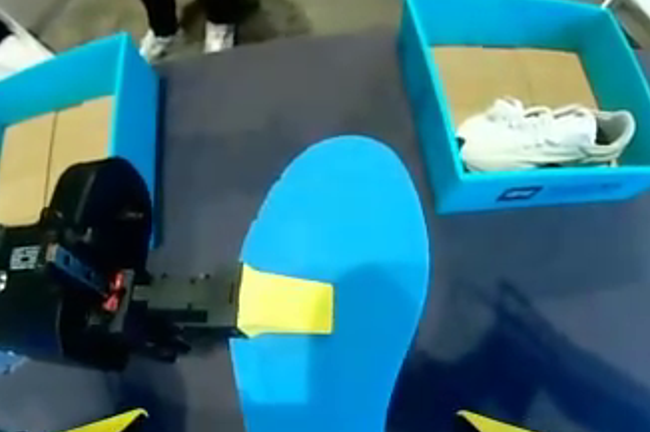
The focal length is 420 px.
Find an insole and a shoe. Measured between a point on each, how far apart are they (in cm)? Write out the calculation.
Insole: pixel (339, 223), depth ≈ 19.7 cm
Shoe: pixel (511, 136), depth ≈ 50.2 cm
Offset across the image ≈ 30.8 cm
Depth offset = 50.2 - 19.7 = 30.5 cm
Distance = √(offset across the image² + depth offset²) = √(30.8² + 30.5²) = 43.3 cm
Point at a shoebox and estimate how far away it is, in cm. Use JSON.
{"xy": [517, 26], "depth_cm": 54.8}
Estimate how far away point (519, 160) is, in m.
0.50
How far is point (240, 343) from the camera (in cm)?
17.7
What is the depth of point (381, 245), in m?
0.19
